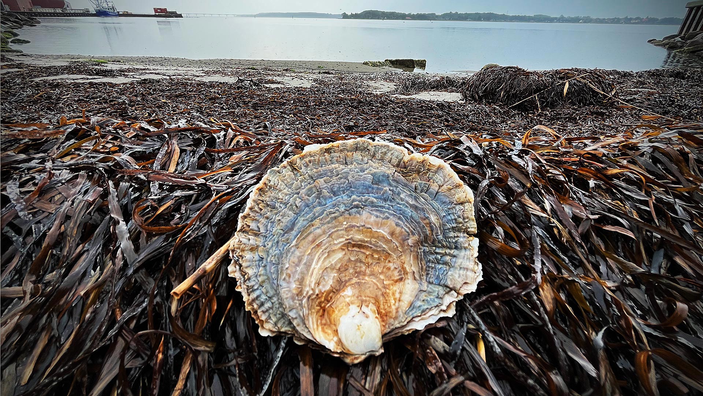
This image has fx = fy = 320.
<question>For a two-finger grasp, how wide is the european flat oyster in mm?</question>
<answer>Approximately 92 millimeters.</answer>
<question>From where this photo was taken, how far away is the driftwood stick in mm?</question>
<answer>It's about 111 millimeters away.</answer>
